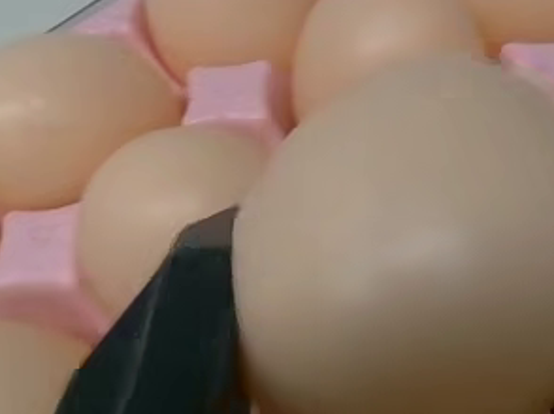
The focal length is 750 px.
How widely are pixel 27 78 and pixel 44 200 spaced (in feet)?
0.075

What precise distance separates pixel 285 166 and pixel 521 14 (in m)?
0.098

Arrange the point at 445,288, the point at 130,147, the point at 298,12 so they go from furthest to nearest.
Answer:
the point at 298,12, the point at 130,147, the point at 445,288

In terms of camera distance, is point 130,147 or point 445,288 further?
point 130,147

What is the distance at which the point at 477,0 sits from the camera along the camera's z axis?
15.1cm

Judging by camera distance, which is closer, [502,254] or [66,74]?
[502,254]

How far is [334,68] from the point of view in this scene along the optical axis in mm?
137

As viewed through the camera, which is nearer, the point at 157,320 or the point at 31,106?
the point at 157,320

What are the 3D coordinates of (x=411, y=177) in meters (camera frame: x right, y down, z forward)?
(0.012, -0.003, 0.066)

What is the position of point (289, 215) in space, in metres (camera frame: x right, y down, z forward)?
(0.001, 0.001, 0.071)

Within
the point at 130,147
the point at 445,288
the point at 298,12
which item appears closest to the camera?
the point at 445,288

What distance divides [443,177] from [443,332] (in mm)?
14

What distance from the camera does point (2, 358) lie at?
0.108m

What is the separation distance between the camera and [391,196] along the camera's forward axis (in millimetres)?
66

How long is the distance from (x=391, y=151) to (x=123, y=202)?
62mm

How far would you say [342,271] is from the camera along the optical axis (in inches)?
2.59

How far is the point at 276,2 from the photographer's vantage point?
157 millimetres

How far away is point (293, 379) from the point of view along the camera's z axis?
0.226ft

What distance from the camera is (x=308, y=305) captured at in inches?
2.63

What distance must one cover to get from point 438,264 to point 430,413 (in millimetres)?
14

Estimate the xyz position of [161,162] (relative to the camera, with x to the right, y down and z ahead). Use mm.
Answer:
(-19, -7, 122)

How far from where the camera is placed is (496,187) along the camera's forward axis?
2.58 inches
